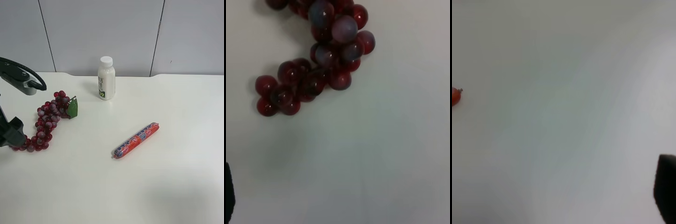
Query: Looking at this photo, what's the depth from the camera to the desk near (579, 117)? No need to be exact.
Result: 45 cm
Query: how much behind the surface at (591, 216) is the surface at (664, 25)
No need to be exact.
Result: 22 cm
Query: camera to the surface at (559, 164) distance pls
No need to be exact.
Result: 40 cm
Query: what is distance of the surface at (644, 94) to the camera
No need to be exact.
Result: 48 cm
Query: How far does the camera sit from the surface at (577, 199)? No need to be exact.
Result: 38 cm
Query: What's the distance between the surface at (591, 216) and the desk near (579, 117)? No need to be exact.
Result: 15 cm
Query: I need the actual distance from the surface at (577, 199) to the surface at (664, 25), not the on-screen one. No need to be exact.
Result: 40 cm
